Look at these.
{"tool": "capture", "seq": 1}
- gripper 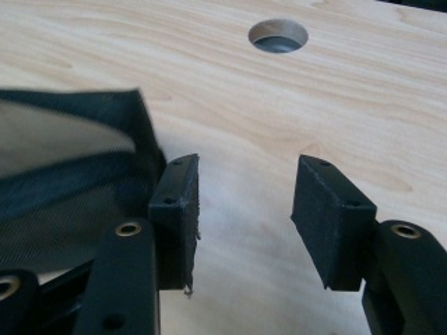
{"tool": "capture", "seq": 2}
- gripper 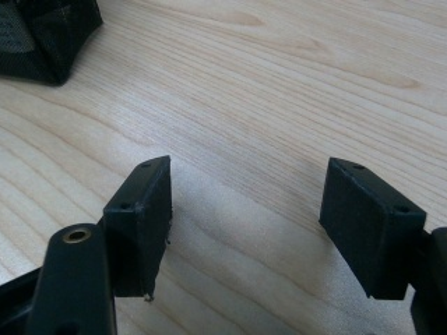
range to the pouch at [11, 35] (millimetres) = 108
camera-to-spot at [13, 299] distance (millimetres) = 59
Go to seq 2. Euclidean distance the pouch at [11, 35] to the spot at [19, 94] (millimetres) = 33
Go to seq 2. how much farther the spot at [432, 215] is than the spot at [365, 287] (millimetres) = 39
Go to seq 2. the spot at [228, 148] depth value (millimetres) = 123
